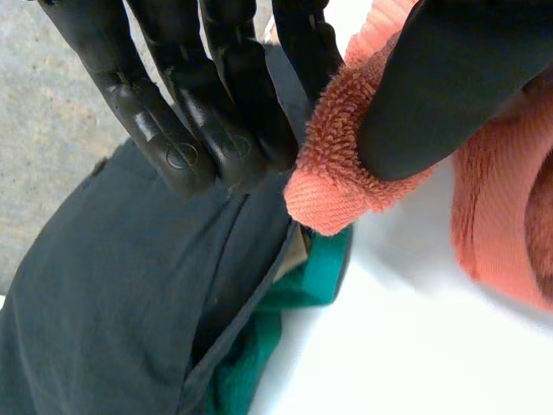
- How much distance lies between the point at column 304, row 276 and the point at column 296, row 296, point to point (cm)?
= 1.6
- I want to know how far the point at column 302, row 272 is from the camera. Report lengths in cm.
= 24.1
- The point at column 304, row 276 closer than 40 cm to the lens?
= yes
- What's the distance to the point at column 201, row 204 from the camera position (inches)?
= 8.0
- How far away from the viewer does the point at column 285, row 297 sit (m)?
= 0.246
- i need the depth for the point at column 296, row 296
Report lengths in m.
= 0.245
